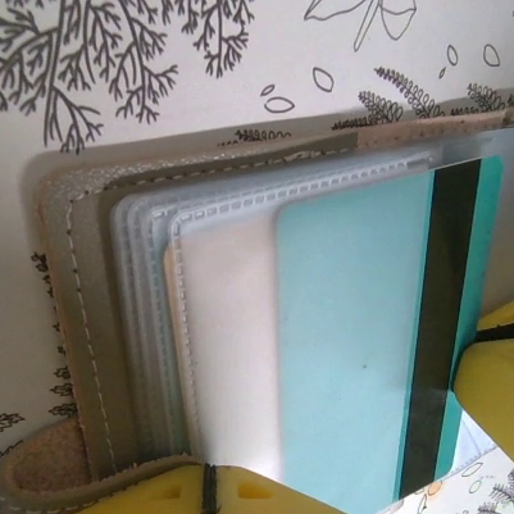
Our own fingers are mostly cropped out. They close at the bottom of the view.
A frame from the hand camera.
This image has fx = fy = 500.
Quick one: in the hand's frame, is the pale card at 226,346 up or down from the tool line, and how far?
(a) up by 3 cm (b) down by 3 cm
a
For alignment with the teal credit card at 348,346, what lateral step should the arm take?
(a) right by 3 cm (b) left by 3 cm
a
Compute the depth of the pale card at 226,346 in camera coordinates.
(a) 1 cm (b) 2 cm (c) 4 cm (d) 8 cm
d
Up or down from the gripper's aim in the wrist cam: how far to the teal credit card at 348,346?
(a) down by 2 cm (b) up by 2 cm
b
